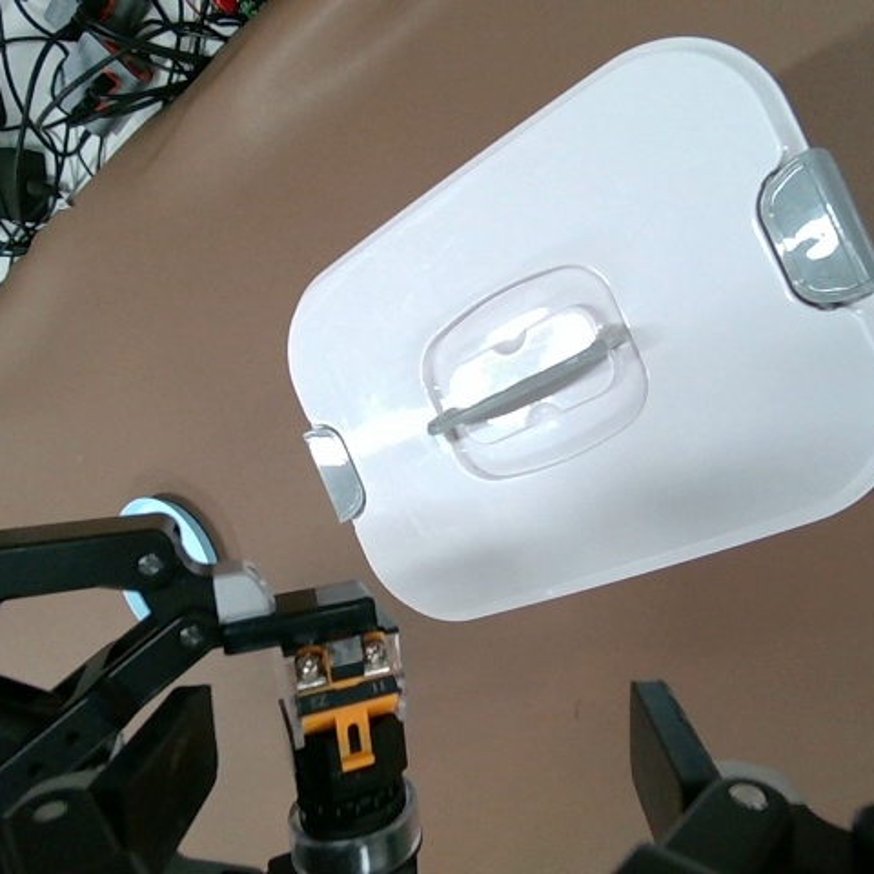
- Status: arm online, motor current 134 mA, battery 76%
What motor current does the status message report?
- The reported motor current is 134 mA.
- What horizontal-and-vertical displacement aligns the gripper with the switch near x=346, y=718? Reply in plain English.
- Move 2.9 cm to the left and 4.2 cm down to align with the switch near x=346, y=718.
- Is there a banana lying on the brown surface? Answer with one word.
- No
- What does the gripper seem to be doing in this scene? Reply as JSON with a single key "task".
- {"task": "holding a black and orange electrical part near a white lidded container"}
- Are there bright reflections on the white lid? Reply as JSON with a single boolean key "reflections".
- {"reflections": true}
